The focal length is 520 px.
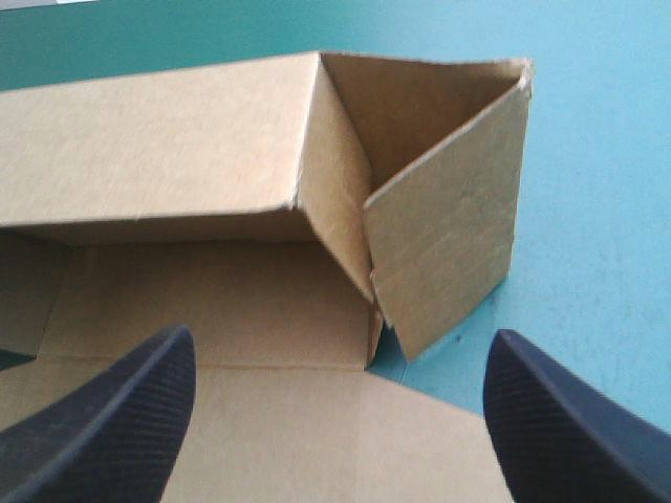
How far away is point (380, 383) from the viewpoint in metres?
0.369

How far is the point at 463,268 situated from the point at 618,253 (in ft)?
0.437

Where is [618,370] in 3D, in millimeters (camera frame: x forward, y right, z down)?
(339, 184, 93)

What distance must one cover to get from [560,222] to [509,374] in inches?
12.56

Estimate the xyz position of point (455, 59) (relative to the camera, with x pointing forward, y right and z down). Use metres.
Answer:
(0.489, 0.114, -0.158)

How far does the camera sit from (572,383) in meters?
0.094

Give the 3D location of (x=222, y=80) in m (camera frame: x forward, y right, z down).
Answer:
(0.308, -0.066, -0.087)

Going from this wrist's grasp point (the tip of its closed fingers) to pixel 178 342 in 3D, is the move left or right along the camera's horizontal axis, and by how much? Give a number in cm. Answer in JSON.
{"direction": "left", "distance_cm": 3.4}

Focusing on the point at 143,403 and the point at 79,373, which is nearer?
the point at 143,403

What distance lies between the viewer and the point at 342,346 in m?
0.387

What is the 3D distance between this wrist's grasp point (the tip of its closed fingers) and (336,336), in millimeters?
274

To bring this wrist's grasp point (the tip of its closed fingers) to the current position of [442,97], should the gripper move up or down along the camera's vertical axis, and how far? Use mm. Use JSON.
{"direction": "up", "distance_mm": 102}

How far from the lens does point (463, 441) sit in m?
0.340

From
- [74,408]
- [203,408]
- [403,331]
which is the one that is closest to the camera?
[74,408]

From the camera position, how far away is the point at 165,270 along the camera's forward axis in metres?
0.450

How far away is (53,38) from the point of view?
0.650 meters

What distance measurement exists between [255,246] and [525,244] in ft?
0.715

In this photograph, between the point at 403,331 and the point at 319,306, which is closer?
the point at 403,331

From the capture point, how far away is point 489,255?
1.087ft

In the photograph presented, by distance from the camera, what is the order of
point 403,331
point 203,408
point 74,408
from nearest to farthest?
point 74,408 < point 403,331 < point 203,408

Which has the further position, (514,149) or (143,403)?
(514,149)

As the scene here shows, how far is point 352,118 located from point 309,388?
0.195 meters

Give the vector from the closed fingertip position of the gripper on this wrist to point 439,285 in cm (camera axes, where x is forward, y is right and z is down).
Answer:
(19.1, 6.3, 0.3)

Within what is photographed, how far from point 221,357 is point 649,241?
0.326 metres

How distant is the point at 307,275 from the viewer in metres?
0.420

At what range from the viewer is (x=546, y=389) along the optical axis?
0.092 m

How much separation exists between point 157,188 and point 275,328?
16.6 centimetres
